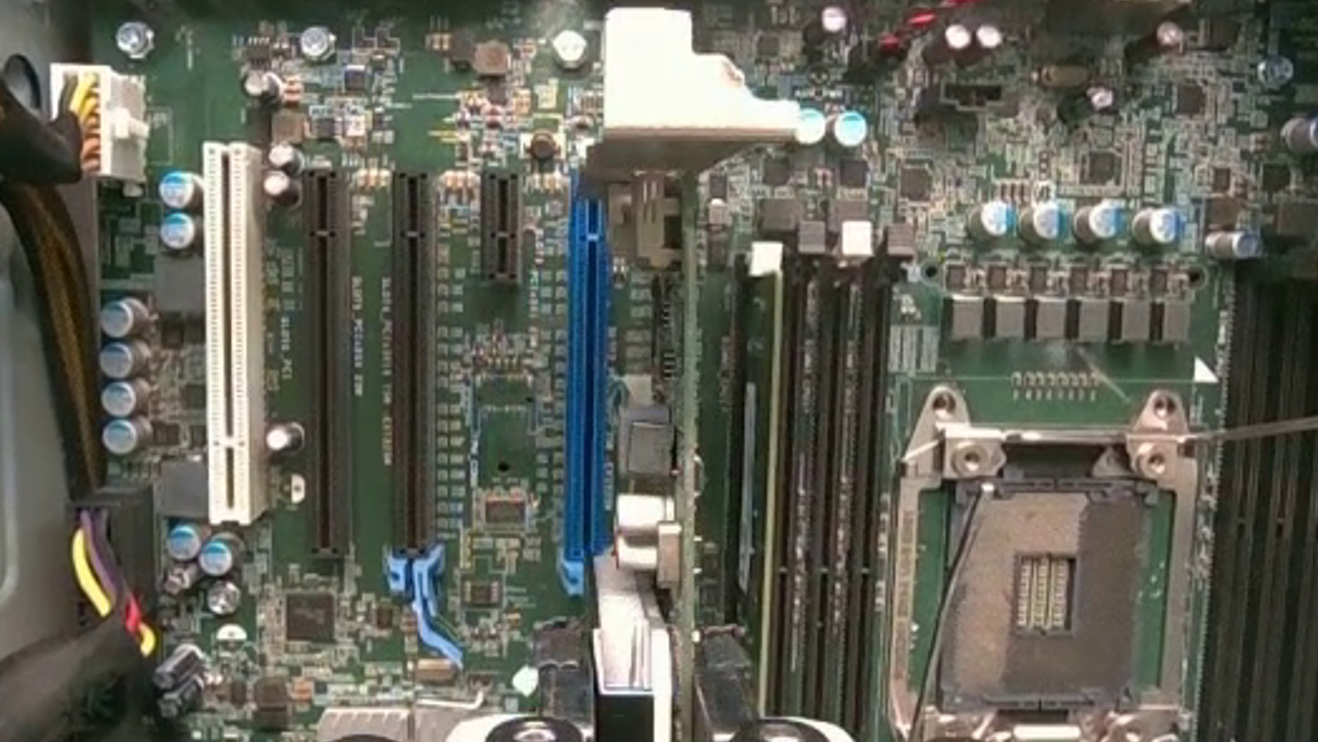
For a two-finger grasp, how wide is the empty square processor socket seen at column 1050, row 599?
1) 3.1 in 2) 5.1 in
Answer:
1) 3.1 in
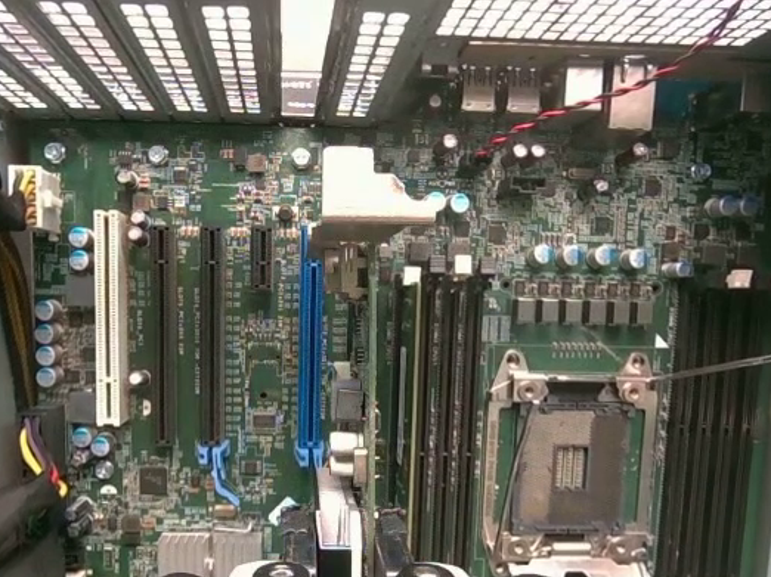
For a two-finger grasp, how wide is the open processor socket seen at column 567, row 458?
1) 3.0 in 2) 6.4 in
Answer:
1) 3.0 in
